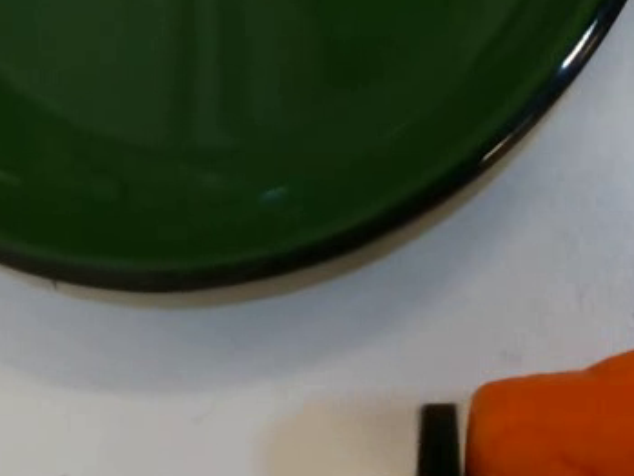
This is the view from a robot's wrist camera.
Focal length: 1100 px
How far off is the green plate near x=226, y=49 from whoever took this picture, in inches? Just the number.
10.5

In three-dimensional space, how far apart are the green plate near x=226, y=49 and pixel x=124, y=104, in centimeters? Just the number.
2.8

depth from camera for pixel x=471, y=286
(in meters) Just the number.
0.252

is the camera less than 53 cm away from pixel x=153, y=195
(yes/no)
Yes.

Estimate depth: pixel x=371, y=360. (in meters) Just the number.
0.256

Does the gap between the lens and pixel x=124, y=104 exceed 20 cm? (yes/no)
Yes.

